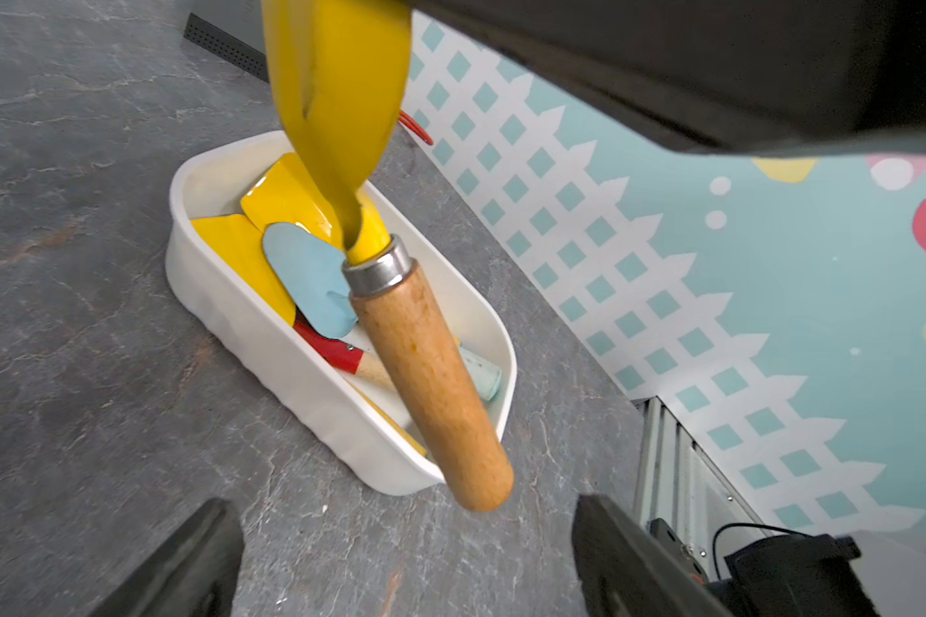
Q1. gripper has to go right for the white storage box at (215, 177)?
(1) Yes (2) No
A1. (2) No

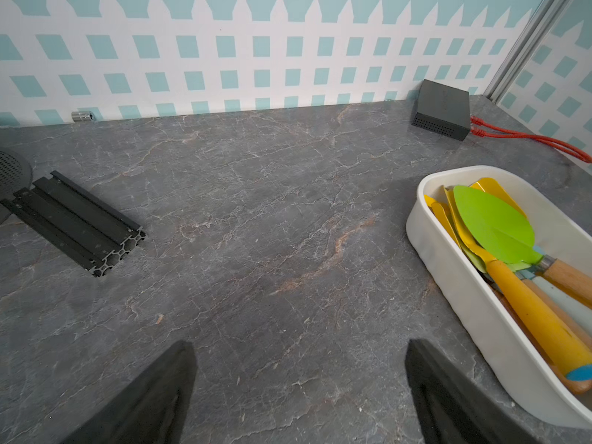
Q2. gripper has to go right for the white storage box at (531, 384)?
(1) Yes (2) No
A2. (1) Yes

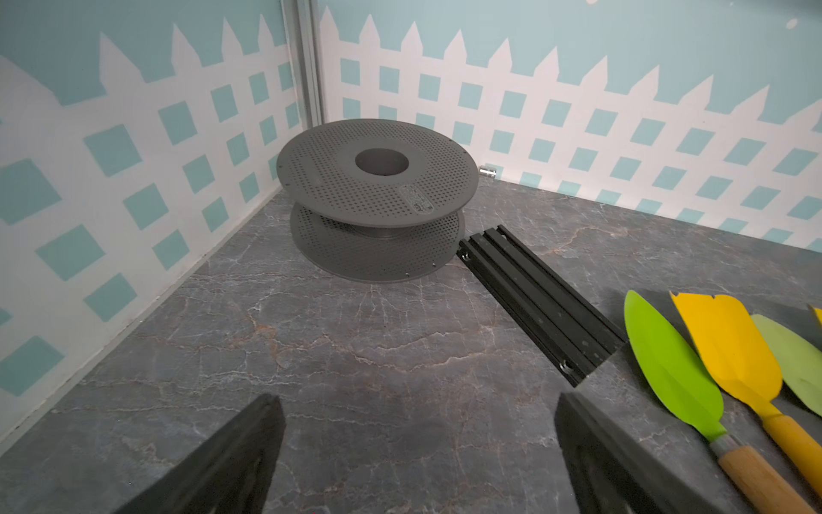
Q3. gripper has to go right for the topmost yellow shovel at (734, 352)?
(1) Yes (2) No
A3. (1) Yes

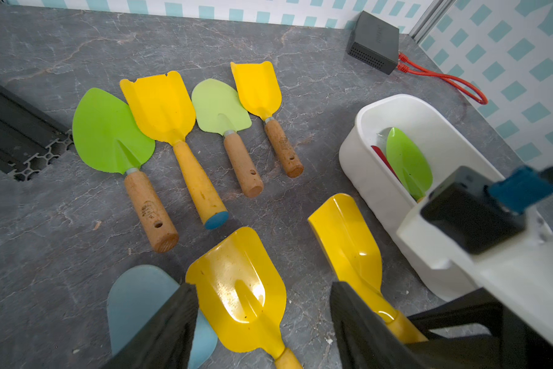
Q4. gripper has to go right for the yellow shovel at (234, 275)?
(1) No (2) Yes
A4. (1) No

